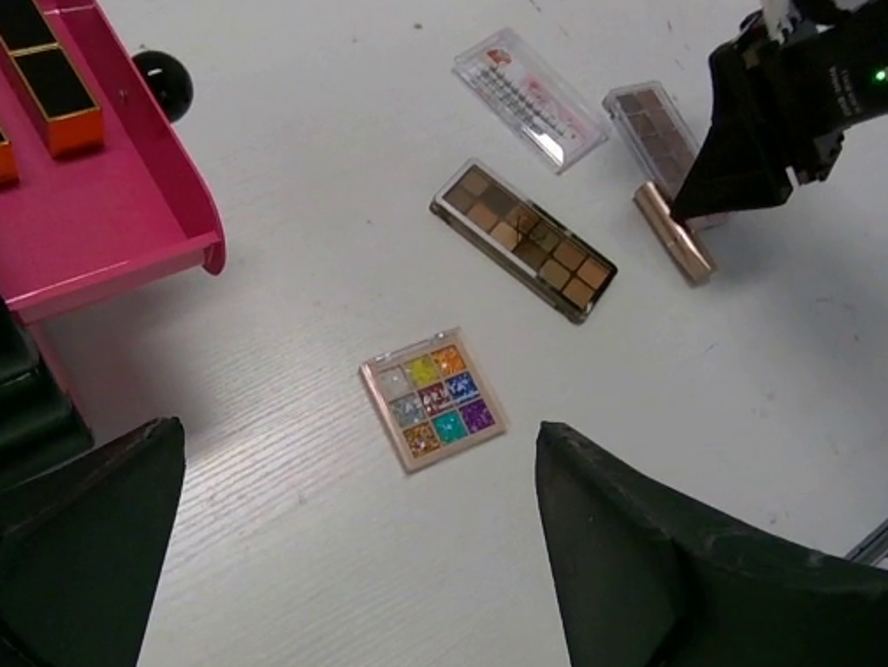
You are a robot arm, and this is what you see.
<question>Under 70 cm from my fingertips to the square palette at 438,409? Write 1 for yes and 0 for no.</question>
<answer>1</answer>
